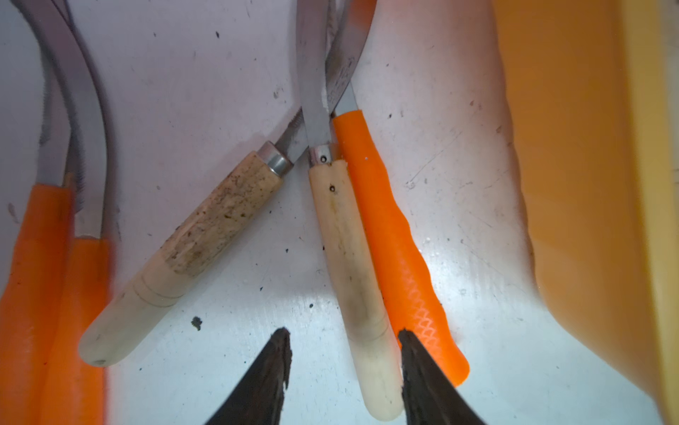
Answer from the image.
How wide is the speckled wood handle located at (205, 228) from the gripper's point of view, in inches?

0.9 inches

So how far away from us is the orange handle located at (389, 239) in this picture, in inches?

4.9 inches

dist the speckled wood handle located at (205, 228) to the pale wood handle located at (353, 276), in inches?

2.9 inches

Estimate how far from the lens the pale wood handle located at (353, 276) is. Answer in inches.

4.5 inches

